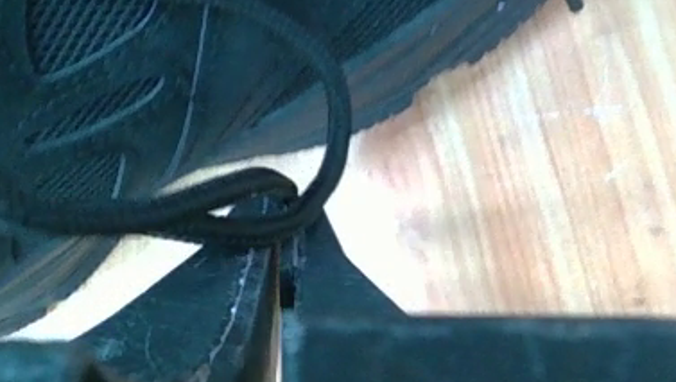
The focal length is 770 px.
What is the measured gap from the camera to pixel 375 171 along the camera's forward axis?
0.185 m

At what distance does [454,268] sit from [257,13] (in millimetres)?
83

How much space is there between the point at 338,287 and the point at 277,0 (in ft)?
0.178

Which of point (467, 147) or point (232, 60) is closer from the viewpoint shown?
point (232, 60)

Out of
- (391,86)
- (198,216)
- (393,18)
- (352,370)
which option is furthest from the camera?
(391,86)

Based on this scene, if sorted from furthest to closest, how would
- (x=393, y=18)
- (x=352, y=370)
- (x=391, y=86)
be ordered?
(x=391, y=86) → (x=393, y=18) → (x=352, y=370)

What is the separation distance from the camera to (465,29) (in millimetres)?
152

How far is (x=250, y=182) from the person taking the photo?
129mm

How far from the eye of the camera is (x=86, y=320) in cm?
22.2

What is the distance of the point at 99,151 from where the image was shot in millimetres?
137

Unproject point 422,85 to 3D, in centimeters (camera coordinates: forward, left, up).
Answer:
(16.9, -1.8, 2.4)

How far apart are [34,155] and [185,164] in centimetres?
3.1

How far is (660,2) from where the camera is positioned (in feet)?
0.517

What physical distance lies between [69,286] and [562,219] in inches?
5.08

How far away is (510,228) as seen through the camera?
17.5cm

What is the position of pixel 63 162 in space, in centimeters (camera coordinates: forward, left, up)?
(13.6, 4.9, 0.5)

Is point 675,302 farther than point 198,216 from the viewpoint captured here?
Yes

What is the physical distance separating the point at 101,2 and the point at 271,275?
0.052 m

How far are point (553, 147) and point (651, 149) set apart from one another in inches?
0.78

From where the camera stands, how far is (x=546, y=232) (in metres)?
0.172

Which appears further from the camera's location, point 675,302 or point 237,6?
point 675,302

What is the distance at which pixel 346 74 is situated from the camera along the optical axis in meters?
0.146

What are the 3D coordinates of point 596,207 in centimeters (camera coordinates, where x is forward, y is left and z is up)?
(16.8, -5.5, -0.3)
